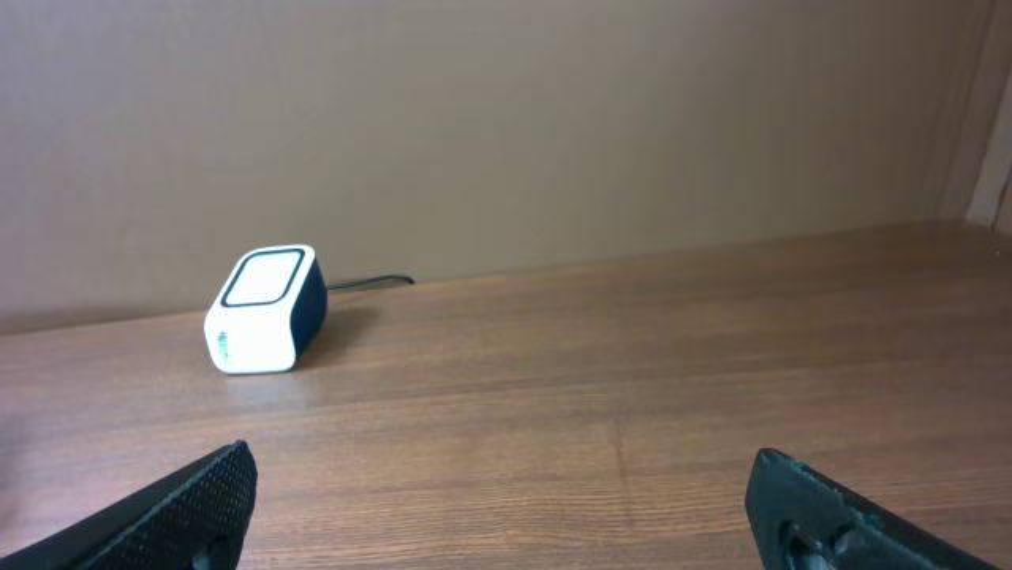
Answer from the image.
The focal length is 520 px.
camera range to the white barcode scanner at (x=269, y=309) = 0.481 metres
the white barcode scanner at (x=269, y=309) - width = 0.110 metres
